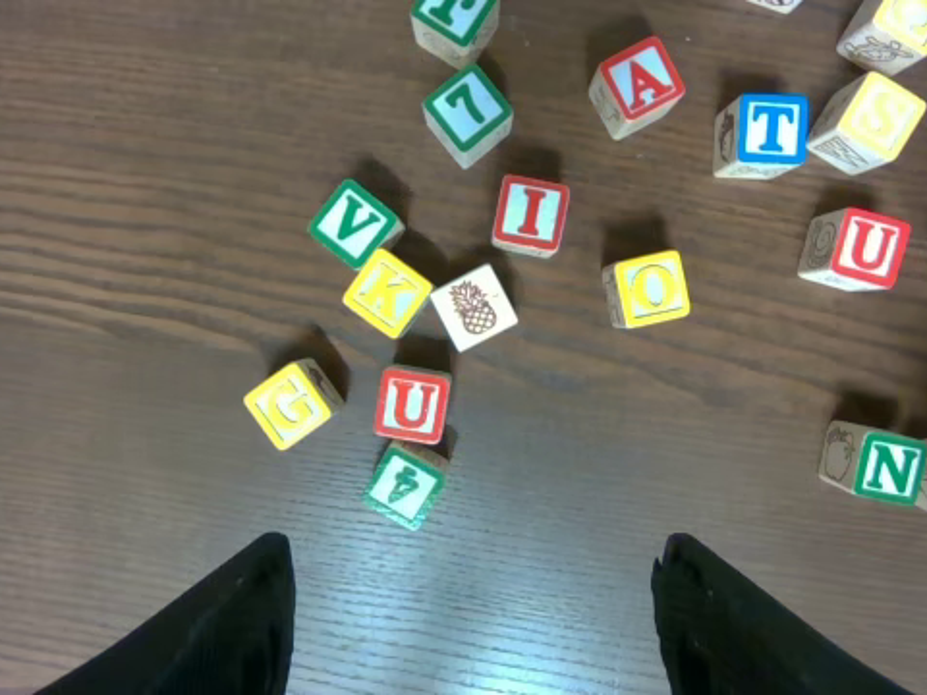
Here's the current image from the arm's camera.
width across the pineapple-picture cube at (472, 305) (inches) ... 1.2
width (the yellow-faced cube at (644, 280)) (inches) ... 1.3
